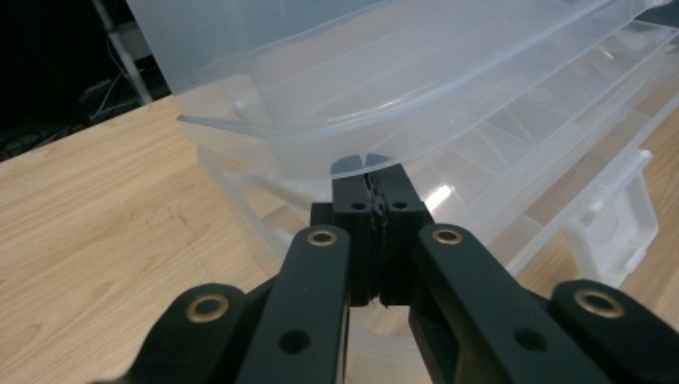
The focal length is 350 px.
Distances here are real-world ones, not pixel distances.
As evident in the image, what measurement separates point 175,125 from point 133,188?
4.08 inches

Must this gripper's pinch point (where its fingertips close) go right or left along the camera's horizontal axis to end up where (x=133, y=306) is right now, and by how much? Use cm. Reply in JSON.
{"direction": "left", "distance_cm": 16.2}

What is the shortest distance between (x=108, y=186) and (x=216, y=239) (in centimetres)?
14.6

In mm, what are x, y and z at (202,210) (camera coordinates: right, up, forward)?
(-125, -17, 317)

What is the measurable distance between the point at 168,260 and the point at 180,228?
0.03 m

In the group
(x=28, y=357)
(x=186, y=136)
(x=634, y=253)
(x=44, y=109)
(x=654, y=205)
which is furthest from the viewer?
(x=44, y=109)

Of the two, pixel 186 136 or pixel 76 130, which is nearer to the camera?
pixel 186 136

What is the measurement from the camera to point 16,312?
257mm

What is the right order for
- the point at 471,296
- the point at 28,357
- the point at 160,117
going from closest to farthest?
the point at 471,296 < the point at 28,357 < the point at 160,117

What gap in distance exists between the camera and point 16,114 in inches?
55.70

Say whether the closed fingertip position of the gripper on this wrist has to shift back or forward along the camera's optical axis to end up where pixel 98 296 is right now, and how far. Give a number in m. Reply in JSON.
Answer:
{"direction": "forward", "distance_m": 0.151}

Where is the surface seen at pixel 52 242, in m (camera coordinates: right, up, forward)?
(-0.251, -0.044, 0.301)

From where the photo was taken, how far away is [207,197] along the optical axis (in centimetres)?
32.7

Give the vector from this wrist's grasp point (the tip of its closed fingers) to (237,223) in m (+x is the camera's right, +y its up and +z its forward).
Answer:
(-0.099, -0.025, 0.192)

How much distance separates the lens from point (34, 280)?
0.901 ft

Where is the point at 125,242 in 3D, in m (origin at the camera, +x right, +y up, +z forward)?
(-0.184, -0.043, 0.296)

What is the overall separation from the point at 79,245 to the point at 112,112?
1.64 metres

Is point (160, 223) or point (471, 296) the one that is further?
point (160, 223)

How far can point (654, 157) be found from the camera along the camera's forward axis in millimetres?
330

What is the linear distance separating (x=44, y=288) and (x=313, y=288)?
0.31 m

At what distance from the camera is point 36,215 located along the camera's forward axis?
1.066 feet

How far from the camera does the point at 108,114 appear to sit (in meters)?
1.63

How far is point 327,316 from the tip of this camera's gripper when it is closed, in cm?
5.8

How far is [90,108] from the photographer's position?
167.3 cm

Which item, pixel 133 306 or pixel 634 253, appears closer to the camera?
pixel 634 253

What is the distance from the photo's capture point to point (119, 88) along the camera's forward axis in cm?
174.7

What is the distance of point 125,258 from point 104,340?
6.8cm
